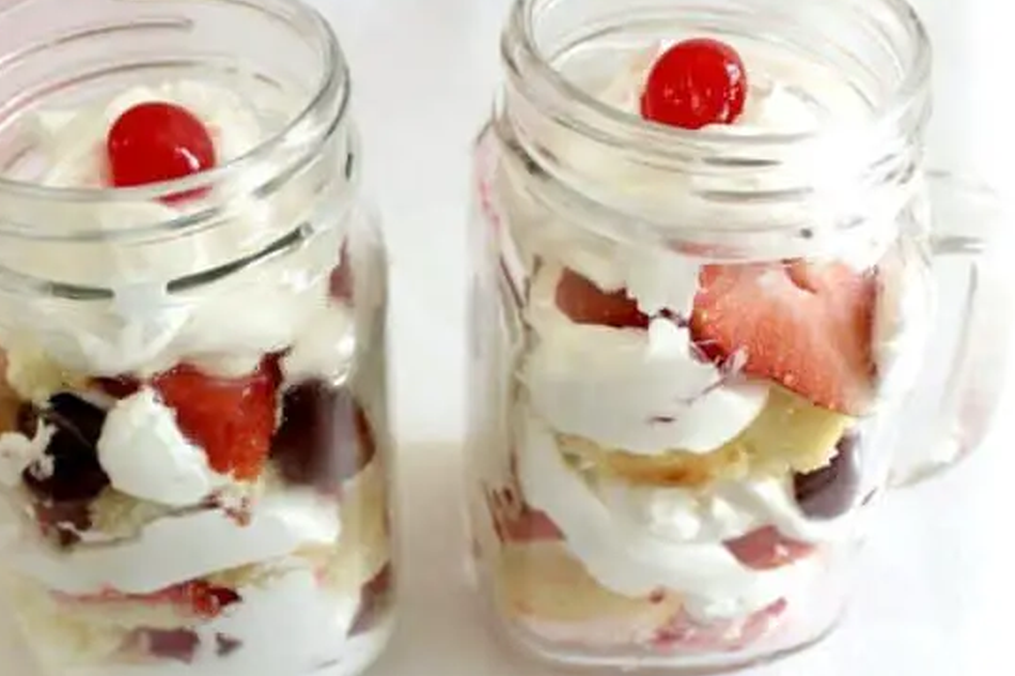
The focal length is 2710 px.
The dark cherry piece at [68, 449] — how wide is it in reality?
0.7 in

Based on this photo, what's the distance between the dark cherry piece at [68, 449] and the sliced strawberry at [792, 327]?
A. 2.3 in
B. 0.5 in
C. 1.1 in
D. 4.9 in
D. 4.9 in

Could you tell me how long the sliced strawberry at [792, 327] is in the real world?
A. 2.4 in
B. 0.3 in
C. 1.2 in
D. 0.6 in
C. 1.2 in

